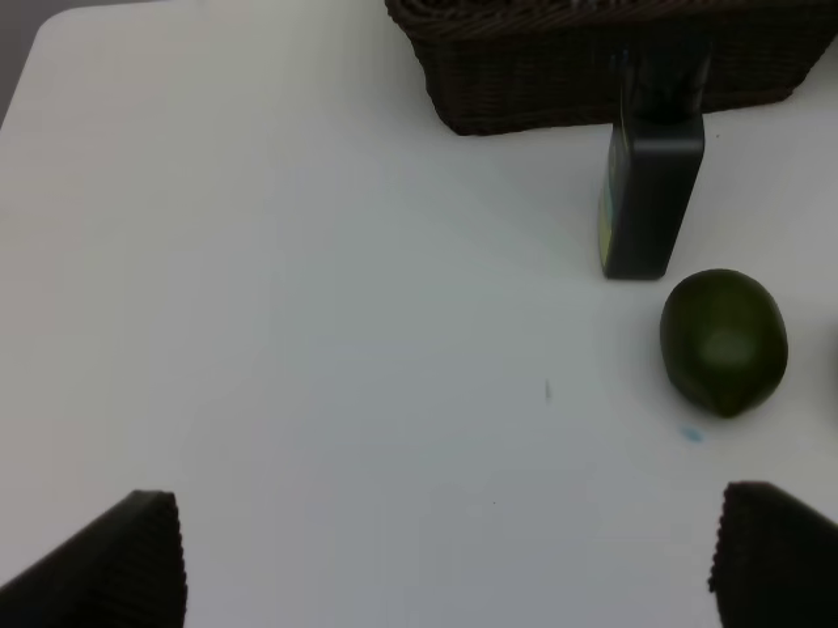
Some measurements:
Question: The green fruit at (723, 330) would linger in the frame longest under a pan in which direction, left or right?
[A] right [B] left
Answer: A

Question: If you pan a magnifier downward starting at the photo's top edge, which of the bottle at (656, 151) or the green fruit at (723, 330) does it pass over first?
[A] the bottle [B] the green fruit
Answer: A

